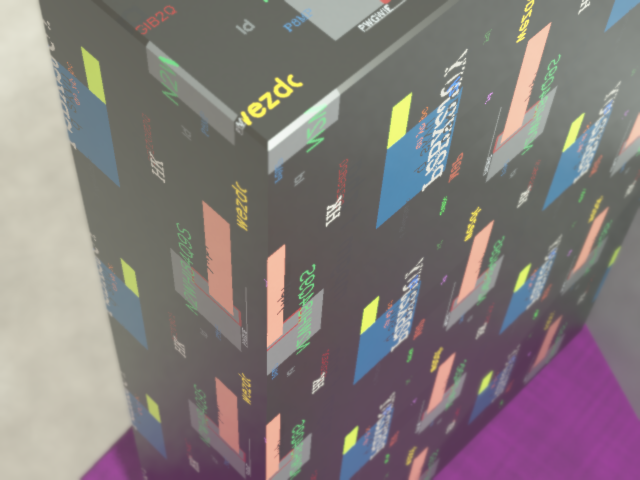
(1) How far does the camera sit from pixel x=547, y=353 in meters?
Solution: Roughly 0.477 meters.
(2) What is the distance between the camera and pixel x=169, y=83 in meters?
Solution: Roughly 0.197 meters.
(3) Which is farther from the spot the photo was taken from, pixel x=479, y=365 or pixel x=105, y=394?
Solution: Pixel x=105, y=394.
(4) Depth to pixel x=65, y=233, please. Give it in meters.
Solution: Roughly 1.575 meters.
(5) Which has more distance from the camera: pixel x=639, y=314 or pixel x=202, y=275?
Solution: Pixel x=639, y=314.
